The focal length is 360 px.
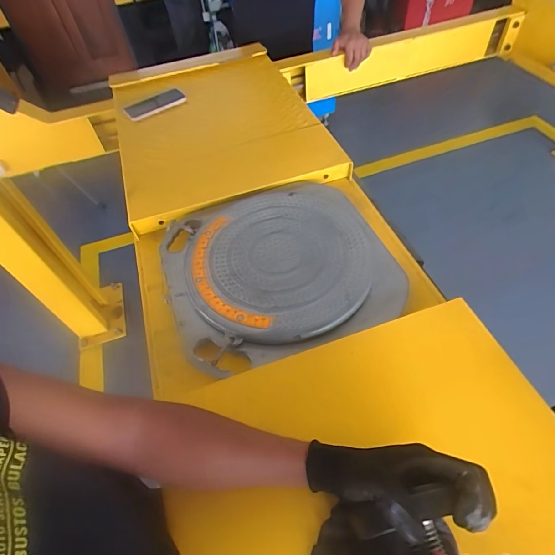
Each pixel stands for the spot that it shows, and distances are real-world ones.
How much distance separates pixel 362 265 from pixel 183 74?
960 mm

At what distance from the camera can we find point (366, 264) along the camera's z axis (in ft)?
2.059

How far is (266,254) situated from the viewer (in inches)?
25.60

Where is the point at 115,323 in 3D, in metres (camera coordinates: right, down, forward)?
(-0.821, 0.233, 1.844)

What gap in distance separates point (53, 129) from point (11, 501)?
1.199 meters

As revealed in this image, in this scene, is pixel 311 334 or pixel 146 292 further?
pixel 146 292

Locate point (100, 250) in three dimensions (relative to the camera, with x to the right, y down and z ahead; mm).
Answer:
(-1064, -161, 2188)

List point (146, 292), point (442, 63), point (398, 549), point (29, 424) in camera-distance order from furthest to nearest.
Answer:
point (442, 63) → point (146, 292) → point (398, 549) → point (29, 424)

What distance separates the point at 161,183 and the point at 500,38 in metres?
1.393

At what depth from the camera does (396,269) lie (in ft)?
2.088

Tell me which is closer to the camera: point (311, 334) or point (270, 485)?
point (270, 485)

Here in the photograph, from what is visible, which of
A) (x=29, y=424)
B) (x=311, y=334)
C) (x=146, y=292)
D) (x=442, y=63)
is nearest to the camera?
(x=29, y=424)

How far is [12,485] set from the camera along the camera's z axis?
0.840 feet

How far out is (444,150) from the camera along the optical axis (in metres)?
2.471

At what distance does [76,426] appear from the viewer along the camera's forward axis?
0.356 m

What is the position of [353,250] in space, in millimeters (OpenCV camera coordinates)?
(136, -47, 646)

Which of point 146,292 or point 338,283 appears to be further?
point 146,292

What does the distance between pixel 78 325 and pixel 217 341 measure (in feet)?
4.727

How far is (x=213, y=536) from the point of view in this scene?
1.339ft

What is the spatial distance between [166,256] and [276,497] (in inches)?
17.83

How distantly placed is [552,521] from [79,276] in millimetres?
1842

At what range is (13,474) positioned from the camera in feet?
0.852

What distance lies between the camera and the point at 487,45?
1.373 meters
